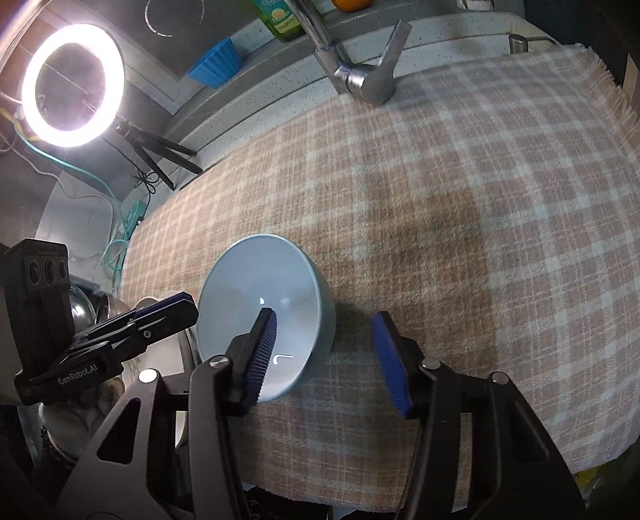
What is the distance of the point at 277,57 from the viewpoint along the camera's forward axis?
0.322m

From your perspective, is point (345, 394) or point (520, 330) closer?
point (520, 330)

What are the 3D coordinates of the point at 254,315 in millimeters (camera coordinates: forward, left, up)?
(188, 53, -48)

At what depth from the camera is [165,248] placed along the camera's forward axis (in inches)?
13.68

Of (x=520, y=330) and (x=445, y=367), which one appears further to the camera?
(x=520, y=330)

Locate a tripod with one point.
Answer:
(72, 83)

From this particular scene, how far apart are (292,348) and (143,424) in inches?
5.45

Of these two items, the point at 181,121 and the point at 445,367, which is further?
the point at 181,121

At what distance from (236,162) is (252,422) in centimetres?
32.1

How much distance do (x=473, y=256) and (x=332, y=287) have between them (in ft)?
0.352

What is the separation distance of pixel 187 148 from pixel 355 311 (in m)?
0.533

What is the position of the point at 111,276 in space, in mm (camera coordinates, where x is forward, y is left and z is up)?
(565, 653, -67)

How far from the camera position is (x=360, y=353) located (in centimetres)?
16.4

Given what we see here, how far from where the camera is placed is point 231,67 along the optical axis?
0.345m

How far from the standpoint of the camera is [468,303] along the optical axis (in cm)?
14.0

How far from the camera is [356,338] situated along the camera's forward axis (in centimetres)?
16.9

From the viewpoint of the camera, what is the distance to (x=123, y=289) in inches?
16.36

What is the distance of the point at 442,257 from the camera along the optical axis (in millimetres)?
157
